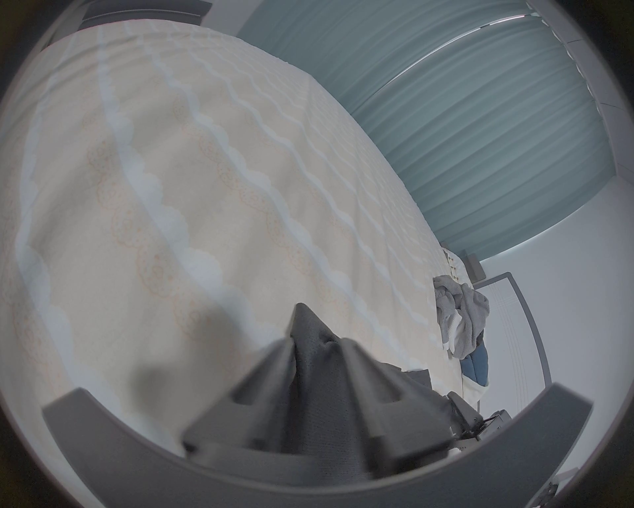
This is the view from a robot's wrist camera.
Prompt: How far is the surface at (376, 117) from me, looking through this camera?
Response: 41.0 inches

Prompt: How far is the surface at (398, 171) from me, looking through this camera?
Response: 47.5 inches

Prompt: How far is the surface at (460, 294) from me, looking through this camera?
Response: 14.6 inches

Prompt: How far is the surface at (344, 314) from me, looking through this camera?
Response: 5.2 inches

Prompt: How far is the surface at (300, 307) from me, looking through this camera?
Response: 4.2 inches

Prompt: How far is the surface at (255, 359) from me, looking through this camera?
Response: 3.0 inches

